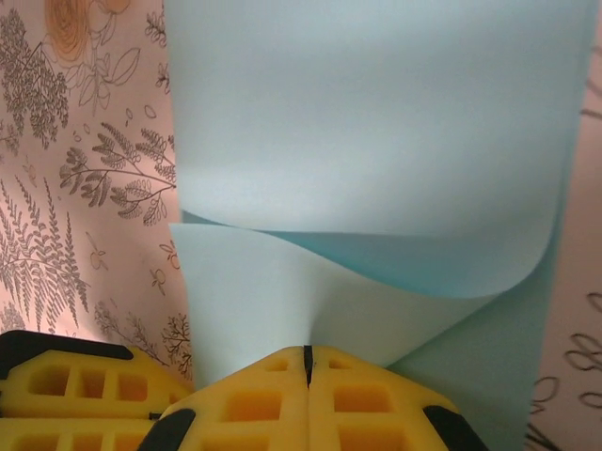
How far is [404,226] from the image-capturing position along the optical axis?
0.075 metres

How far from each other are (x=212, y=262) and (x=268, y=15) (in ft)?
0.233

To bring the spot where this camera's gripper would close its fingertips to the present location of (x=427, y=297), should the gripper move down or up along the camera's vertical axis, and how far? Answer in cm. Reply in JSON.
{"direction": "up", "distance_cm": 2.1}

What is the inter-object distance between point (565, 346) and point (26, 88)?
23.6cm

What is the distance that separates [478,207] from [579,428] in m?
0.041

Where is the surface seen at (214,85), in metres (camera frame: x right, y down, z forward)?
(-0.025, -0.039, 0.102)

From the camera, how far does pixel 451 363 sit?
0.242 feet

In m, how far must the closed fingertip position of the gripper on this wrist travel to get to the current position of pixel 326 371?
0.019

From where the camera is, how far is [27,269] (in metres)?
0.225

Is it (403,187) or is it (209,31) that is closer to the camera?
(403,187)

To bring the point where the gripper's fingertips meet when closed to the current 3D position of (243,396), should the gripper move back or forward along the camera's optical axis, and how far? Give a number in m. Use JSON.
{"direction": "back", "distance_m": 0.023}

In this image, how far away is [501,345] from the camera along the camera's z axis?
6.7 cm

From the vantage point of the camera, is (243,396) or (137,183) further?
(137,183)

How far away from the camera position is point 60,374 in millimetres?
114

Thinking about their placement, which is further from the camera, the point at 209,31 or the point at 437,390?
the point at 209,31

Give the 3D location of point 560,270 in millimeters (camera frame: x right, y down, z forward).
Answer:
(43, 7, 60)

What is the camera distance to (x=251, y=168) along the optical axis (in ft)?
0.322

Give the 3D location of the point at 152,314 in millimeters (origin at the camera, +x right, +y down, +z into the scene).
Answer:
(-59, 35, 142)

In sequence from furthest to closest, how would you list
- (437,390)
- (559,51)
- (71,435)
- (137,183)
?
(137,183)
(71,435)
(437,390)
(559,51)

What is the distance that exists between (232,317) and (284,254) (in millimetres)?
32

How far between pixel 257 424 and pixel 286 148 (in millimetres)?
60

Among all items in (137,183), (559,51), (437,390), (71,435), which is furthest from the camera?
(137,183)

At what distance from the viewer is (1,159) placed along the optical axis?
0.221 meters

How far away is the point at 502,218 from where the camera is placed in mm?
64

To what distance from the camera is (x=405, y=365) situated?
80 millimetres

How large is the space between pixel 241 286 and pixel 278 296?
0.58 inches

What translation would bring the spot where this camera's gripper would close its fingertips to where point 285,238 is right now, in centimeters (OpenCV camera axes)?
(-0.6, -3.2, 0.2)
